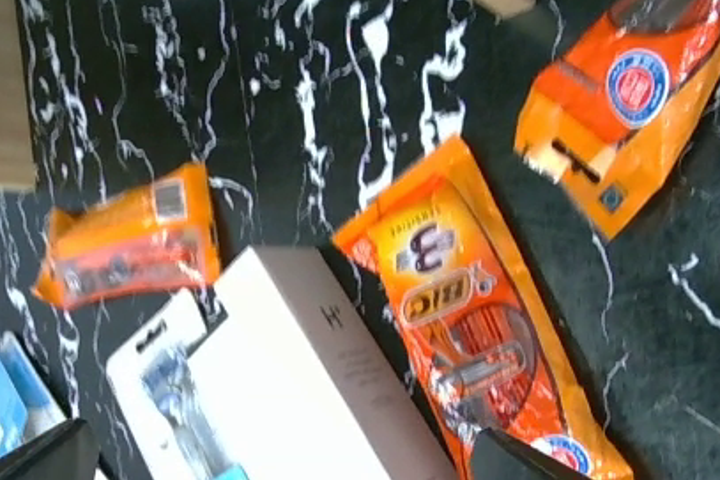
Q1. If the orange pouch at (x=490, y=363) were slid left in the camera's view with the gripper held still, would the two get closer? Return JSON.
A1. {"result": "yes"}

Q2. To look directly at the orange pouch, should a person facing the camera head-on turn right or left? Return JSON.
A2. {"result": "left"}

